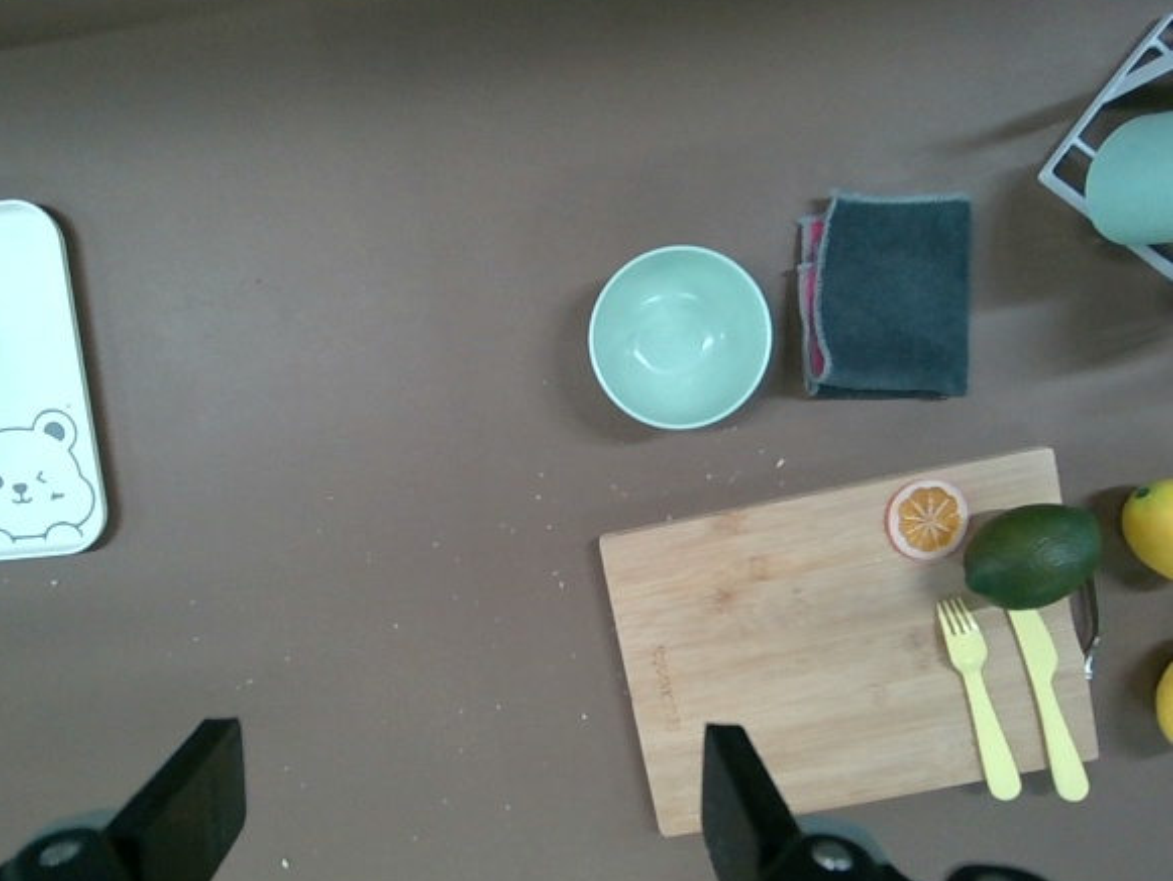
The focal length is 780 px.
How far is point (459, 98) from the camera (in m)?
0.558
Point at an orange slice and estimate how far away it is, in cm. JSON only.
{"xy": [927, 514], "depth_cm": 55.3}
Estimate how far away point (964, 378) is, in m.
0.542
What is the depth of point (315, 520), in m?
0.596
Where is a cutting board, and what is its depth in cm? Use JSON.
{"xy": [776, 617], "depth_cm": 57.0}
